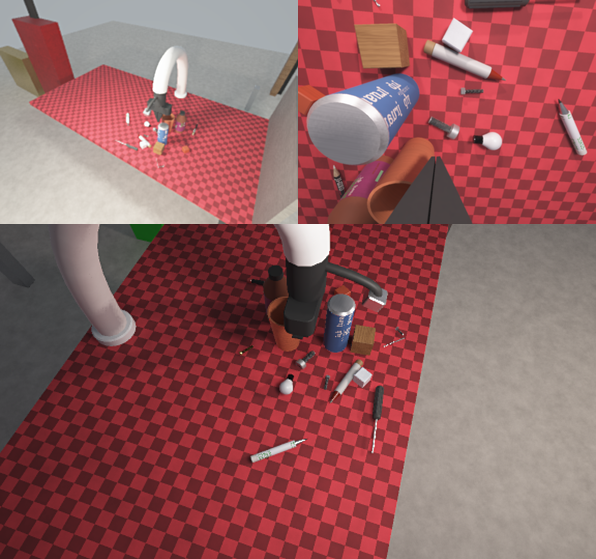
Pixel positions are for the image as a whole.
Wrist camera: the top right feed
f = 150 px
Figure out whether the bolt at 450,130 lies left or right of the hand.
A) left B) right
B)
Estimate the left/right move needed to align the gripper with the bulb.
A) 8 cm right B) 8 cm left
A)
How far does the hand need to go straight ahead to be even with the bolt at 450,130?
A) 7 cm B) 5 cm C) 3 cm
A)
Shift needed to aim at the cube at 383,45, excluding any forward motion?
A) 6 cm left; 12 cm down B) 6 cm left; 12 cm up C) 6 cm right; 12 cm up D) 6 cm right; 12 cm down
B)
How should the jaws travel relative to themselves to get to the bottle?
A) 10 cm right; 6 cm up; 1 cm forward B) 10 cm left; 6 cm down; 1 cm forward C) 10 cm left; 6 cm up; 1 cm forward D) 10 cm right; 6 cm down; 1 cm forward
B)
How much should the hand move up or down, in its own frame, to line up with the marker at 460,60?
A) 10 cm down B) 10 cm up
B)
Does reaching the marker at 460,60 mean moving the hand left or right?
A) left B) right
B)
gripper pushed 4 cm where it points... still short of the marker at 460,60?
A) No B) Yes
B)
